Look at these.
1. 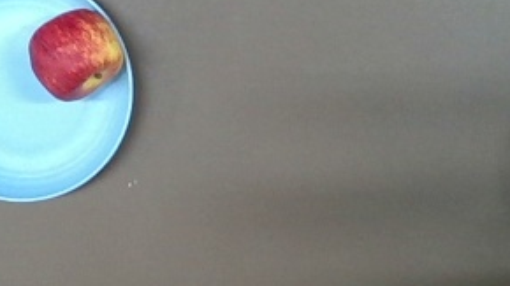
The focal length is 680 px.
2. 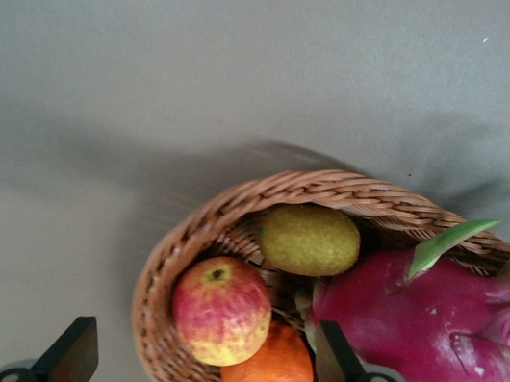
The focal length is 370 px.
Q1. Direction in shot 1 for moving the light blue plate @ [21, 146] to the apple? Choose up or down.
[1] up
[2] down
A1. 1

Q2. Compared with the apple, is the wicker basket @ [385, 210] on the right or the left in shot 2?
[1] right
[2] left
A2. 1

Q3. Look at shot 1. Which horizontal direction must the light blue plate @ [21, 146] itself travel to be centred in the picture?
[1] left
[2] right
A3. 2

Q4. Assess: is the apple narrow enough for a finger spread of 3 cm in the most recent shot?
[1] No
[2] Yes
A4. 1

